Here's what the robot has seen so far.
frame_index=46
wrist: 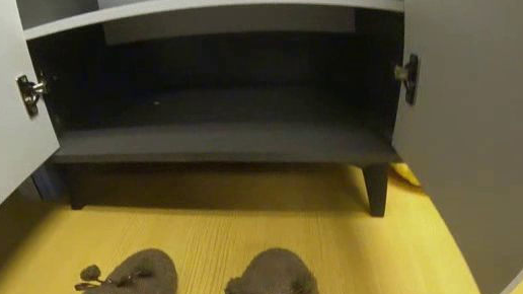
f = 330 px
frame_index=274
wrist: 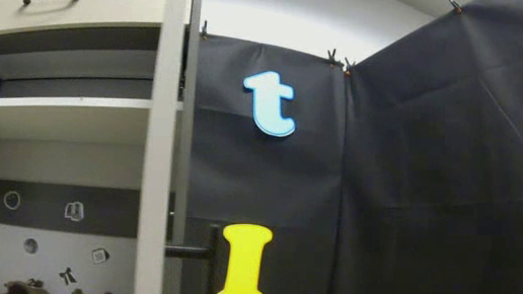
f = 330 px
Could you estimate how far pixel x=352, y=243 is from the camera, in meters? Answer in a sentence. In this image, the depth of pixel x=352, y=243 is roughly 1.139 meters.
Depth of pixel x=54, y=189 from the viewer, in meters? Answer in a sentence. The camera sees pixel x=54, y=189 at a depth of 0.624 meters.
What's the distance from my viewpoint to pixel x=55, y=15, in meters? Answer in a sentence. Pixel x=55, y=15 appears at a camera distance of 0.457 meters.
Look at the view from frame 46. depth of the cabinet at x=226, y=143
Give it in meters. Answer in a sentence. The distance from the camera to the cabinet at x=226, y=143 is 0.379 meters.
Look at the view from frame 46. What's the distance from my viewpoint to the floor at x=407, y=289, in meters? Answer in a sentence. The floor at x=407, y=289 is at a depth of 0.310 meters.
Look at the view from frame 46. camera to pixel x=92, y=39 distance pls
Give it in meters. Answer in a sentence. In camera coordinates, pixel x=92, y=39 has a depth of 0.504 meters.
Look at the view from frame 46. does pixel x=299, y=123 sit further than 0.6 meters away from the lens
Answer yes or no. no
